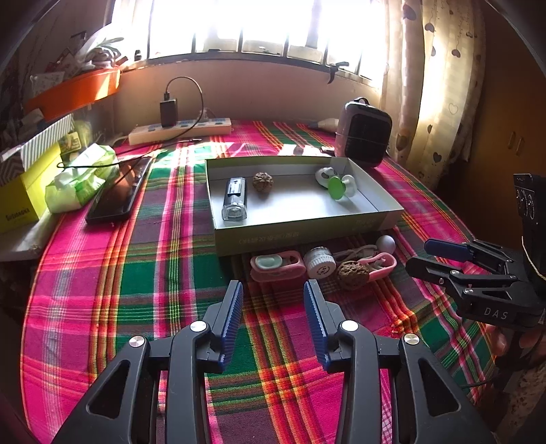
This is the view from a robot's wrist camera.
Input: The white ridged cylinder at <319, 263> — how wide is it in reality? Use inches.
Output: 1.0 in.
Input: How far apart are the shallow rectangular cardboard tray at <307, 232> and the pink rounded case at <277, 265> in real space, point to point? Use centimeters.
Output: 5.4 cm.
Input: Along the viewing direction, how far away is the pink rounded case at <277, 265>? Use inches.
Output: 6.7 in.
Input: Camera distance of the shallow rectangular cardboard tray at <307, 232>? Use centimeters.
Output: 20.7 cm.
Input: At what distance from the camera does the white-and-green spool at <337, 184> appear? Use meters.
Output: 0.279 m.
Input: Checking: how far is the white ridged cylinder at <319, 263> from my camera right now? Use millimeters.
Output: 178 mm.
